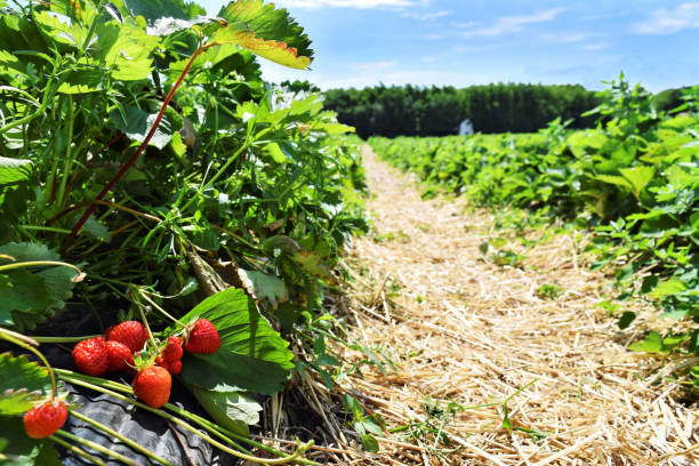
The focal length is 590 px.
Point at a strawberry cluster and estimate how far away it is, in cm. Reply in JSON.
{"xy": [145, 361], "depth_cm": 51.8}
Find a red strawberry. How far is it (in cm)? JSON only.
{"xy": [45, 418], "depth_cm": 41.3}
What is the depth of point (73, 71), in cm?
55.5
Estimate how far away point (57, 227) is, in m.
0.61
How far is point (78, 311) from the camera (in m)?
0.61
